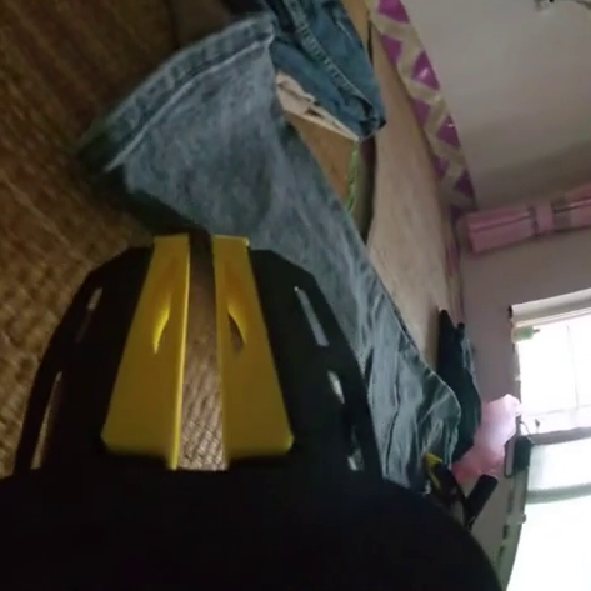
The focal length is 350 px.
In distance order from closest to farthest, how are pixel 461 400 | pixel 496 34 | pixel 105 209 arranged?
pixel 105 209
pixel 461 400
pixel 496 34

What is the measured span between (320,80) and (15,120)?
33.3 cm

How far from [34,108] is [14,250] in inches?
3.01

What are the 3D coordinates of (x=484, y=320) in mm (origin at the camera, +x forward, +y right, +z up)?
(2040, 1141, -179)

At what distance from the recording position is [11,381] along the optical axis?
117mm

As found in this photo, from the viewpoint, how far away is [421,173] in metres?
1.43

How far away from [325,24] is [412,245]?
2.269 ft

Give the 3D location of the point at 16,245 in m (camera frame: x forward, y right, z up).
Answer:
(0.122, -0.121, 0.018)

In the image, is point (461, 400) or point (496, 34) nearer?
point (461, 400)

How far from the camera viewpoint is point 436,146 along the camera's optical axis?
2078mm

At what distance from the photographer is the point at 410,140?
4.448 ft

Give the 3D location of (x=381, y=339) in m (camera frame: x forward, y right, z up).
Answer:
(0.544, 0.132, -0.067)

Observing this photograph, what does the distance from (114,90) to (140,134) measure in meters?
0.06

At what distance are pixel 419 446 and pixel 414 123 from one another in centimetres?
150.4

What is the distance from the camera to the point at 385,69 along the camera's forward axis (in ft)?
4.18

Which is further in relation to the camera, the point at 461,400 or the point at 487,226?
the point at 487,226

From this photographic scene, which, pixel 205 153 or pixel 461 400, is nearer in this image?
pixel 205 153

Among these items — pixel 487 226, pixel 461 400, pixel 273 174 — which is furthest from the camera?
pixel 487 226

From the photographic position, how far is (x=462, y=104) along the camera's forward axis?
1818mm

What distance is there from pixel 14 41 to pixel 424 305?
1004 mm

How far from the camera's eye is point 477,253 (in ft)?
7.29

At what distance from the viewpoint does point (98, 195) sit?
6.34 inches

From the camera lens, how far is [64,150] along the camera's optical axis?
143 mm
